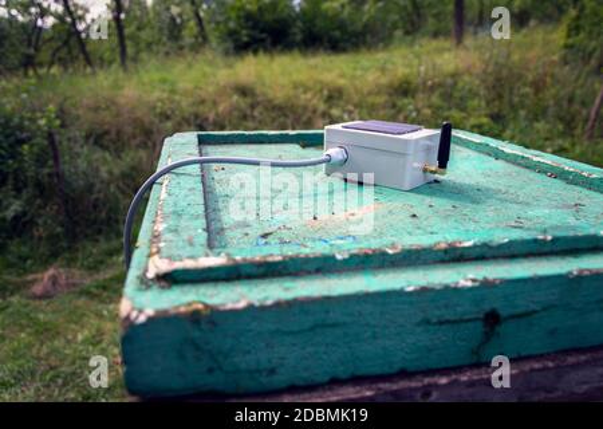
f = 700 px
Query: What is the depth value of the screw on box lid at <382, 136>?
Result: 0.686 m, roughly.
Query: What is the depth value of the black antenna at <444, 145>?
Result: 0.689 m, roughly.
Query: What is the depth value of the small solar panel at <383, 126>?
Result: 0.718 m, roughly.
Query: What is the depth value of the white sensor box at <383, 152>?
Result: 0.694 m, roughly.
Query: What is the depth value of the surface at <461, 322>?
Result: 0.523 m, roughly.
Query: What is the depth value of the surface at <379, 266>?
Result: 0.531 m, roughly.
